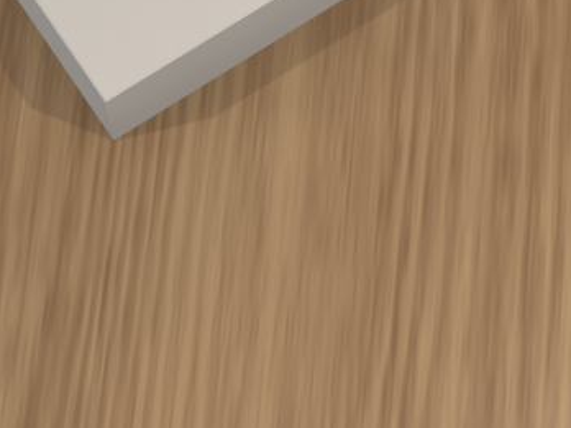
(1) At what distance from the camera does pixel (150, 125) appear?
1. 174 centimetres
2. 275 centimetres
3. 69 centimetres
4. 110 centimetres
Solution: 3
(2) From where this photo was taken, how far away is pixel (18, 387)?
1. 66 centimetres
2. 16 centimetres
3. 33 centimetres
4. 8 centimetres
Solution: 1
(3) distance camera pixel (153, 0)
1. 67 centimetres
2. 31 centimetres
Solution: 1
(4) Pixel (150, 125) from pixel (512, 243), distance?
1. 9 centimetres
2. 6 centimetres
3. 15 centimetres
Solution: 3
